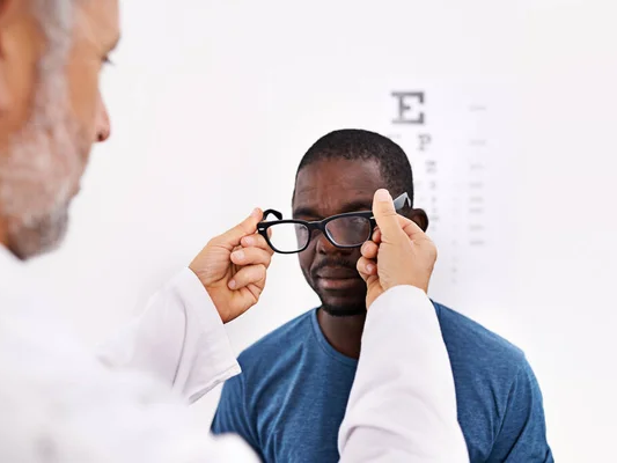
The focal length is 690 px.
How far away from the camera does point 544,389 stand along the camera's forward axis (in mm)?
1166

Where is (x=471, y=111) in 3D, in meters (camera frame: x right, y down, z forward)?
(0.28, -0.20, 1.18)

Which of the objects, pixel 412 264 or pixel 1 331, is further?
pixel 412 264

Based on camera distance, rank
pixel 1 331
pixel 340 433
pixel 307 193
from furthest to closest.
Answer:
pixel 307 193, pixel 340 433, pixel 1 331

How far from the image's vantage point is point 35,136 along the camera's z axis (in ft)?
1.71

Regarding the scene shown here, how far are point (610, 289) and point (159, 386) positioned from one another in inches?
35.9

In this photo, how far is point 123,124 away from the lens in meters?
1.23

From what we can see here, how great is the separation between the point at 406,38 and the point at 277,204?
36 cm

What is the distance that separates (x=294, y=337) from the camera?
1184 mm

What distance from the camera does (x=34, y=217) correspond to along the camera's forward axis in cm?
54

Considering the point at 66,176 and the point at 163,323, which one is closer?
the point at 66,176

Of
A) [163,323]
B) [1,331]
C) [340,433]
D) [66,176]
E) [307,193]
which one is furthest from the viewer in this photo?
[307,193]

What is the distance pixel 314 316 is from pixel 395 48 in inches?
18.8

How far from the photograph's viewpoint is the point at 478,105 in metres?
1.18

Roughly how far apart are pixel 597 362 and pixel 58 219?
0.95 meters

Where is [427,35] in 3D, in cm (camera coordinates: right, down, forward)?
(20, -33, 117)

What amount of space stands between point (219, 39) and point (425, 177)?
0.43m

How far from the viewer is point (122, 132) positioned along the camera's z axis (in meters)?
1.23

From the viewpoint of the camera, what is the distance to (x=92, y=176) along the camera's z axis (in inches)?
49.0

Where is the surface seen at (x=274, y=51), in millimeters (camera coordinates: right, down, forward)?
(-58, -311, 1192)

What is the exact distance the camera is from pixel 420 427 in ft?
2.04

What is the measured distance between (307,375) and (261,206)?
30cm

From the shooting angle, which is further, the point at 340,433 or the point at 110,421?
the point at 340,433
